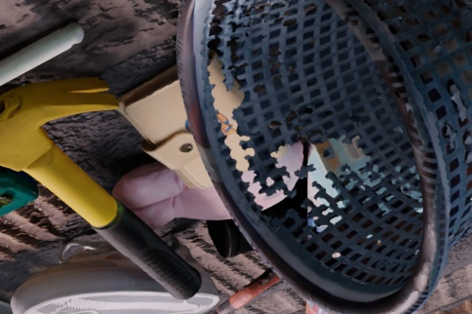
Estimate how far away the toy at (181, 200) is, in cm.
73.6
